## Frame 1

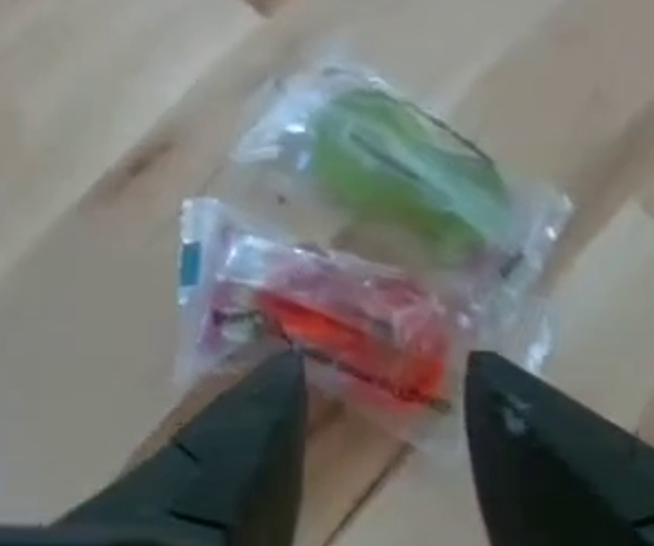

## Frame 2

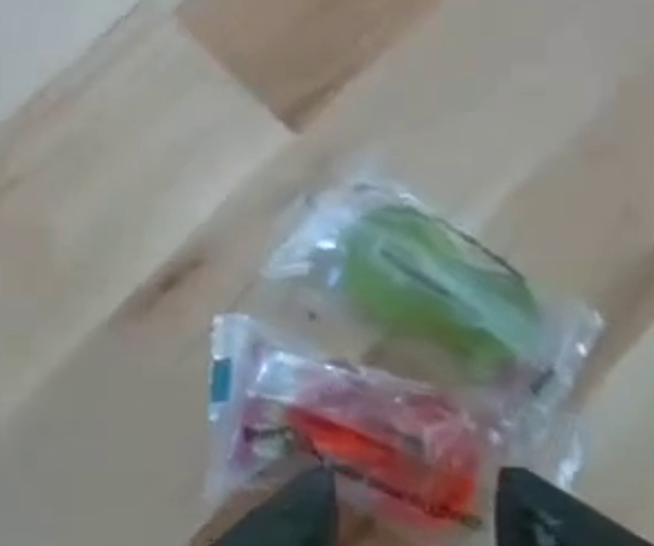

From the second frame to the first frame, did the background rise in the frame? yes
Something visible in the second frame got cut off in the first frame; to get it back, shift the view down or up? up
